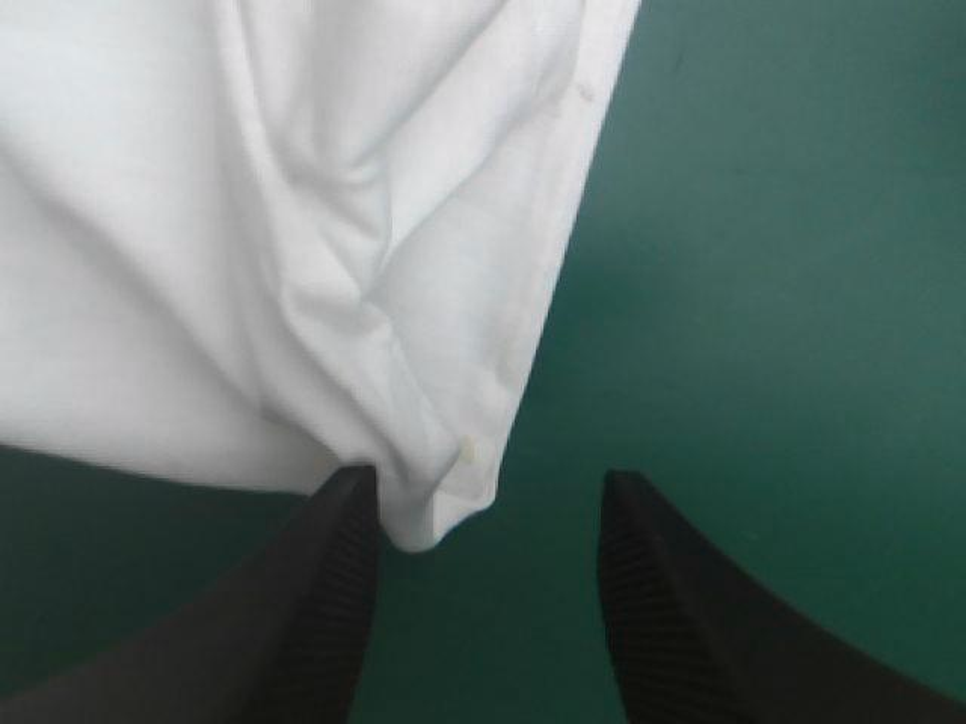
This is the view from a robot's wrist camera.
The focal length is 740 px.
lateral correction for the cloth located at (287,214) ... Left.
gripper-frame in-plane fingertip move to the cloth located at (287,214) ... 33 mm to the left / 47 mm up.
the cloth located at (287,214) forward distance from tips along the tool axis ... 17 mm.
